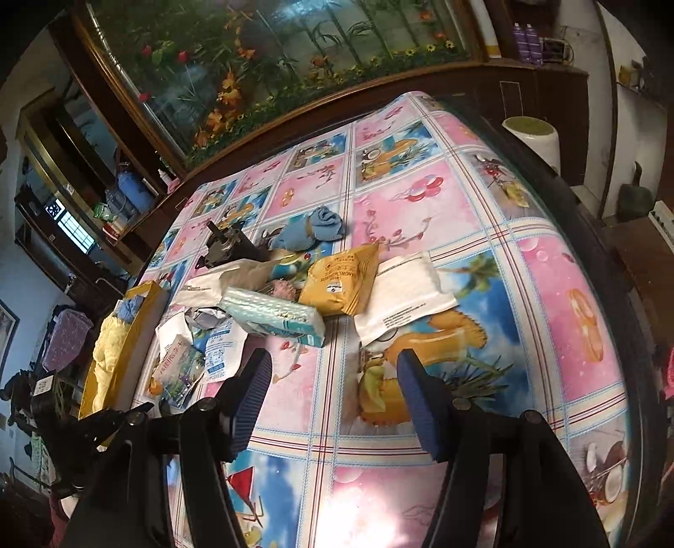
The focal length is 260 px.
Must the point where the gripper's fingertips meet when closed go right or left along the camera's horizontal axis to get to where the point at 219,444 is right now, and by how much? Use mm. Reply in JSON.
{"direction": "left", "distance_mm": 36}

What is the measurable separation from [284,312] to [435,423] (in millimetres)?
122

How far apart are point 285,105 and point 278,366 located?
4.349 feet

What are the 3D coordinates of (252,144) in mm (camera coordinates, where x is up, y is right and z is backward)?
(745, -430, -1175)

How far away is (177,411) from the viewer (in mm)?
226

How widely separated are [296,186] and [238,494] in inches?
16.67

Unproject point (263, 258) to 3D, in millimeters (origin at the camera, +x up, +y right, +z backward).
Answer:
(34, -88, -315)

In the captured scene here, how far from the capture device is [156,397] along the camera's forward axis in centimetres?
25.4

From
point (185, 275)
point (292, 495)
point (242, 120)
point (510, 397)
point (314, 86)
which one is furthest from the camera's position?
point (242, 120)

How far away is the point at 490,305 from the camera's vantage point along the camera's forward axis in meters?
0.155

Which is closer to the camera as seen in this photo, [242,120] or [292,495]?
[292,495]

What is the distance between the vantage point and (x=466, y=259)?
0.183 meters

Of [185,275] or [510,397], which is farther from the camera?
[185,275]

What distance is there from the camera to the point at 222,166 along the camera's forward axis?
1.273 meters

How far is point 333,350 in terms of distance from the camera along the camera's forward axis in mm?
200

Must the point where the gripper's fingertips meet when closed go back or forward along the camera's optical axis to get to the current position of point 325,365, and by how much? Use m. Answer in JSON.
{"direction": "forward", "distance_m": 0.066}

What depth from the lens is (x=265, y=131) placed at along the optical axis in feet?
3.655

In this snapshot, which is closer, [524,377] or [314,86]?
[524,377]

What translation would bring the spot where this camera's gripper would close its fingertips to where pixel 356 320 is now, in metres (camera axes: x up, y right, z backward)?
(0.010, 0.016, -0.069)

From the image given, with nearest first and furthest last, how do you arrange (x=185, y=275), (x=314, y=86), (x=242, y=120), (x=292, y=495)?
(x=292, y=495), (x=185, y=275), (x=314, y=86), (x=242, y=120)

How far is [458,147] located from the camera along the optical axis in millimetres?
256

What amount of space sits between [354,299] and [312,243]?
0.109m

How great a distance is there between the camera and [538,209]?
168 millimetres

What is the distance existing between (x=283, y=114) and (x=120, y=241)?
173.5 cm

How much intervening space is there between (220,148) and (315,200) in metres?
1.248

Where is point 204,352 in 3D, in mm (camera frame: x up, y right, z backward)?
(-76, -149, -265)

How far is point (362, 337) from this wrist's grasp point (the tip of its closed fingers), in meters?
0.068
